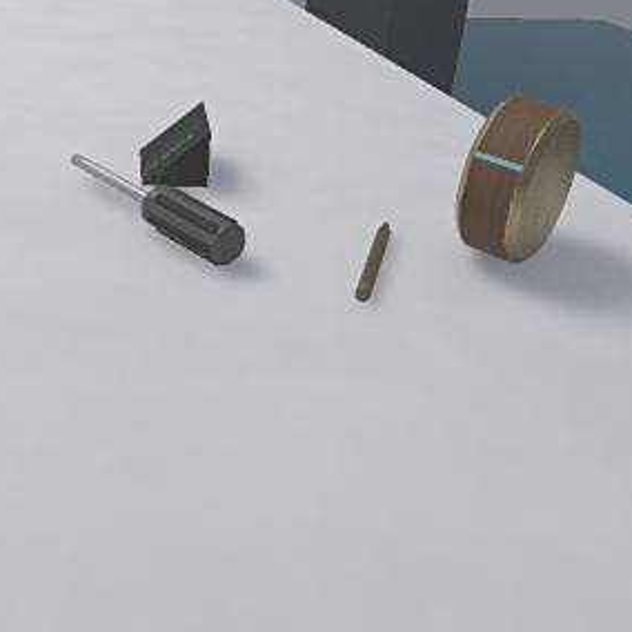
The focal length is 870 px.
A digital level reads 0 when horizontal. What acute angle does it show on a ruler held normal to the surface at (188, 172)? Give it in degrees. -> 0
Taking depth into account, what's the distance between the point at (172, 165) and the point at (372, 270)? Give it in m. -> 0.14
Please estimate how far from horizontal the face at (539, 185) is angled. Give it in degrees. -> 89
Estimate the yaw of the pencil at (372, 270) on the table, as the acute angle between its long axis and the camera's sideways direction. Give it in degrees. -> 78
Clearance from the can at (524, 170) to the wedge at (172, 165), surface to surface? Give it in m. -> 0.15
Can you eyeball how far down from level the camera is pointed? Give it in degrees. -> 31
